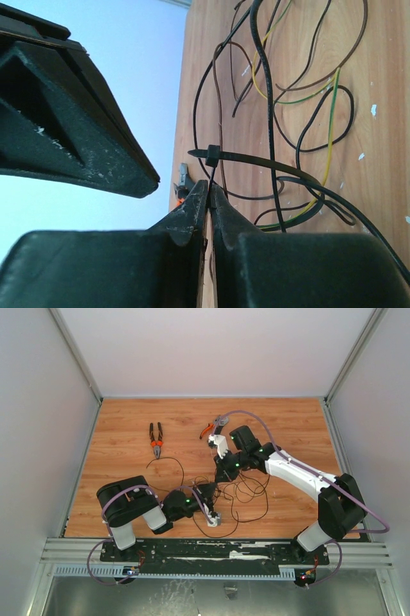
The distance from the surface at (345, 11) to the surface at (30, 109) is 8 in.
Between the surface at (283, 96) and the surface at (77, 206), the distance is 22 in.
The distance from the camera to the surface at (30, 109) is 4 in.
The surface at (143, 66) and the surface at (104, 117) are 25 in apart.
